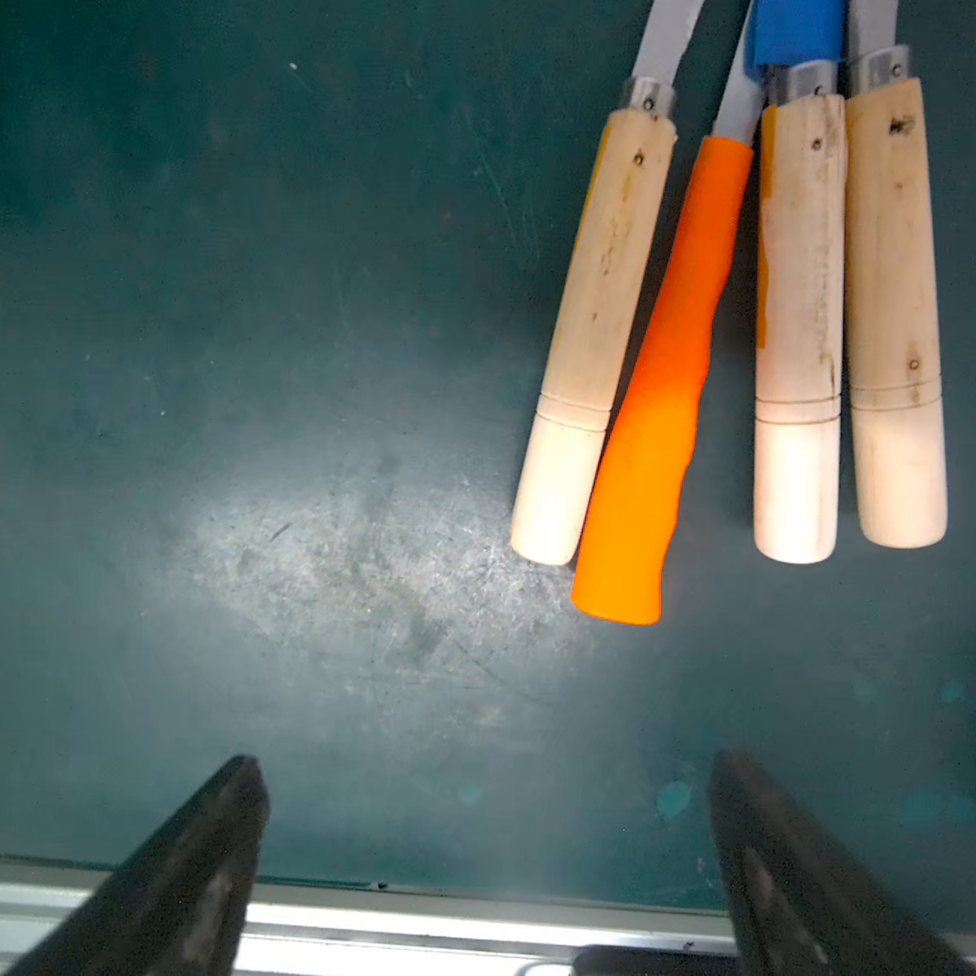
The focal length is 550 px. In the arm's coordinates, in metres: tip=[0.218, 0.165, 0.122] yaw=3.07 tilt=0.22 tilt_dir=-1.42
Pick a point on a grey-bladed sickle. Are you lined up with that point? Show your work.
Grey-bladed sickle: pixel (741, 93)
Spot straight below the gripper: (483, 551)
Offset right in the picture ≈ 0.074 m
Offset up in the picture ≈ 0.137 m
Picture right, in the arm's axes = (cos(yaw), sin(yaw)) = (cos(3.07), sin(3.07)) = (-0.997, 0.072)
Picture up, in the arm's axes = (-sin(yaw), cos(yaw)) = (-0.072, -0.997)
Move = offset right × picture right + offset up × picture up = 0.074 × (-0.997, 0.072) + 0.137 × (-0.072, -0.997) = (-0.084, -0.131) m
Target = tip + move = (0.218, 0.165) + (-0.084, -0.131) = (0.134, 0.034) m
Length of the move = √((-0.084)² + (-0.131)²) = 0.156 m
Lined up (within 0.02 m)? 0.156 ≥ 0.02, so no
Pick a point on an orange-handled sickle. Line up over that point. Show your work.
Orange-handled sickle: pixel (633, 514)
Spot straight below the gripper: (483, 551)
Offset right in the picture ≈ 0.049 m
Offset up in the picture ≈ 0.021 m
Picture right, in the arm's axes = (cos(yaw), sin(yaw)) = (cos(3.07), sin(3.07)) = (-0.997, 0.072)
Picture up, in the arm's axes = (-sin(yaw), cos(yaw)) = (-0.072, -0.997)
Move = offset right × picture right + offset up × picture up = 0.049 × (-0.997, 0.072) + 0.021 × (-0.072, -0.997) = (-0.050, -0.017) m
Target = tip + move = (0.218, 0.165) + (-0.050, -0.017) = (0.168, 0.148) m
Length of the move = √((-0.050)² + (-0.017)²) = 0.053 m
Lined up before moving (within 0.02 m)? 0.053 ≥ 0.02, so no
